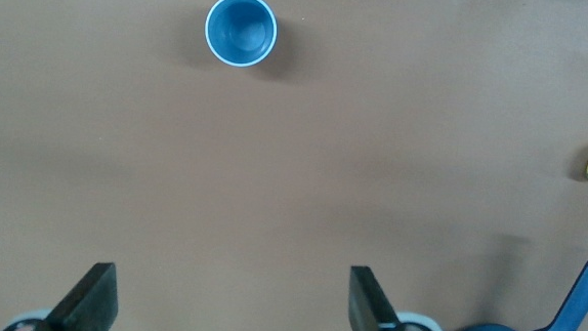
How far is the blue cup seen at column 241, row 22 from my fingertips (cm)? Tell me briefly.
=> About 42 cm.
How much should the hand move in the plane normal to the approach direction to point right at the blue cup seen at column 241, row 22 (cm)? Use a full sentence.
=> It's 1 cm left and 16 cm up in the gripper's frame.
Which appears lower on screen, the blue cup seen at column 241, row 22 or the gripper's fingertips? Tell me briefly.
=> In the image, the gripper's fingertips appear lower than the blue cup seen at column 241, row 22.
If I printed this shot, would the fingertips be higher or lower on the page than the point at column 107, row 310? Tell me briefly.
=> The fingertips are higher in the shot.
